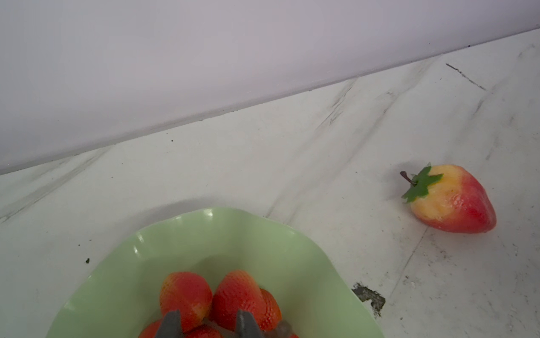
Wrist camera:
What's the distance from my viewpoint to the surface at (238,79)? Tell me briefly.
Maybe 428 mm.

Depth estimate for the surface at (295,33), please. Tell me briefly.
Maybe 418 mm.

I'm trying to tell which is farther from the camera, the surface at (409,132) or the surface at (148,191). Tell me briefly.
Probably the surface at (409,132).

